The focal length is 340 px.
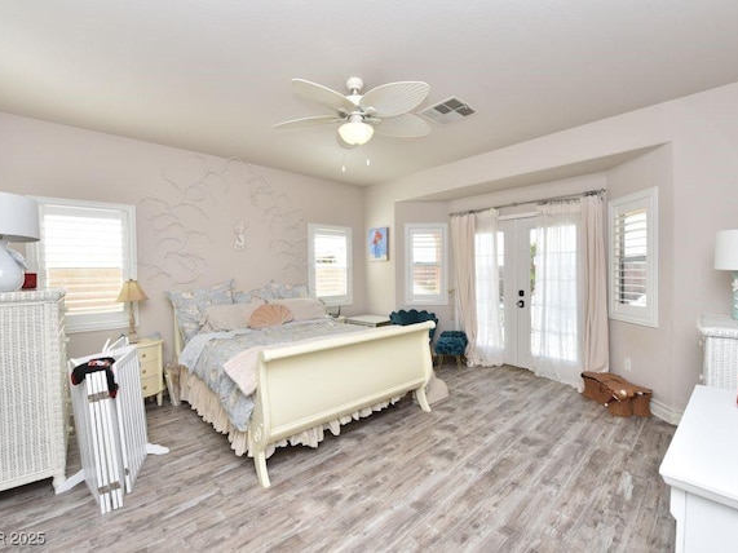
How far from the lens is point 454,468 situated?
233cm

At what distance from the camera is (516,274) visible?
445 cm

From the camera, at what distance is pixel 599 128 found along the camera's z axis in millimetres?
3089

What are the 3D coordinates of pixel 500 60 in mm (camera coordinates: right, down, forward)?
(880, -1436, 2202)

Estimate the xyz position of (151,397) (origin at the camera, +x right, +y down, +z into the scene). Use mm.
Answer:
(-2286, 1280, 3703)

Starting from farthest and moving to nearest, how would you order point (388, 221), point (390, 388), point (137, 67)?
point (388, 221) → point (390, 388) → point (137, 67)

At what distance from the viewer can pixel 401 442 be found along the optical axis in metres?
2.71

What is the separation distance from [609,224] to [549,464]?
8.47 ft

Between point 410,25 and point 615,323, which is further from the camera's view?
point 615,323

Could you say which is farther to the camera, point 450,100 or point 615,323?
point 615,323

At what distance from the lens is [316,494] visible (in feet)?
6.96

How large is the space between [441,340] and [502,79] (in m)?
3.24

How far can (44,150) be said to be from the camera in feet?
10.7

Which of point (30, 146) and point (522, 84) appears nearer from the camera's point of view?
point (522, 84)

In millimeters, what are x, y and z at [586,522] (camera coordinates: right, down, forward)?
(1196, 1352, 1798)

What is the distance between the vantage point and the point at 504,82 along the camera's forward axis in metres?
2.46

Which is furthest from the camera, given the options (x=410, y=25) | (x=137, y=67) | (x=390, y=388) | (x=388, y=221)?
(x=388, y=221)

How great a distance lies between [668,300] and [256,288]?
14.6 feet

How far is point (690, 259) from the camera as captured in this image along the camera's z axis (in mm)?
2686

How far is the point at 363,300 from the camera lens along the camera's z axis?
571 centimetres

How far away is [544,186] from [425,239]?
5.82 feet

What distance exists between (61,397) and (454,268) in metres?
4.39

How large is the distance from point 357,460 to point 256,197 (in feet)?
11.3
